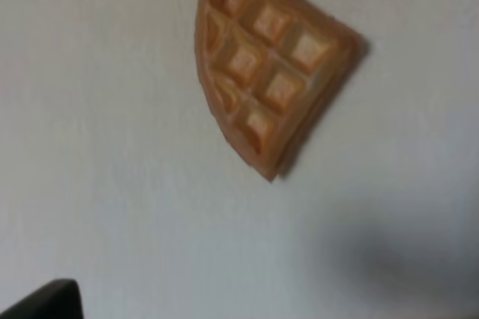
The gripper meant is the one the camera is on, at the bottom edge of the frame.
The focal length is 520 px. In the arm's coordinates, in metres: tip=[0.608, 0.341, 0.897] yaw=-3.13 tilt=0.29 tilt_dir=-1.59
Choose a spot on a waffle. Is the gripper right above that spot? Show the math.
Waffle: pixel (274, 57)
Spot straight below the gripper: (283, 206)
Offset right in the image ≈ -0.005 m
Offset up in the image ≈ 0.077 m
Image right, in the arm's axes = (cos(yaw), sin(yaw)) = (cos(-3.13), sin(-3.13)) = (-1.000, -0.012)
Image up, in the arm's axes = (-sin(yaw), cos(yaw)) = (0.012, -1.000)
Move = offset right × image right + offset up × image up = -0.005 × (-1.000, -0.012) + 0.077 × (0.012, -1.000) = (0.006, -0.077) m
New position = tip + move = (0.608, 0.341) + (0.006, -0.077) = (0.614, 0.264) m
Distance to move = √(0.006² + (-0.077)²) = 0.077 m
Lined up (within 0.02 m)? 0.077 ≥ 0.02, so no
